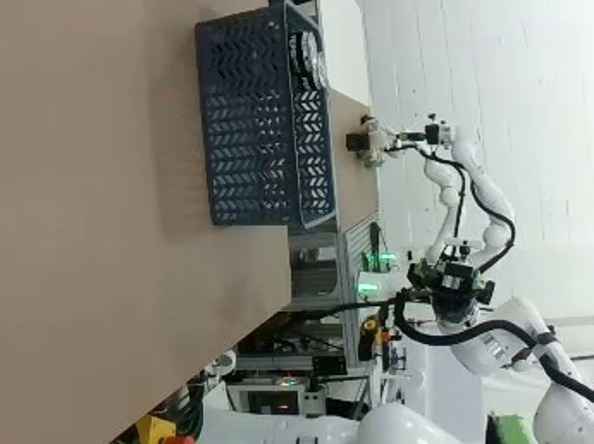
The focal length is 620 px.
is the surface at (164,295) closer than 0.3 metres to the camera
no

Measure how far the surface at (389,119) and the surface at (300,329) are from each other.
1.87 metres

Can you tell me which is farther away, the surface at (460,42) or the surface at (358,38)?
the surface at (460,42)

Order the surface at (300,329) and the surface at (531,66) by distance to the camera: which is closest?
the surface at (300,329)

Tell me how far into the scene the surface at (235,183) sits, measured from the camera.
0.81 metres

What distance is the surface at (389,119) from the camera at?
4.25 metres

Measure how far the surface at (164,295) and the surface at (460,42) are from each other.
3.82 metres

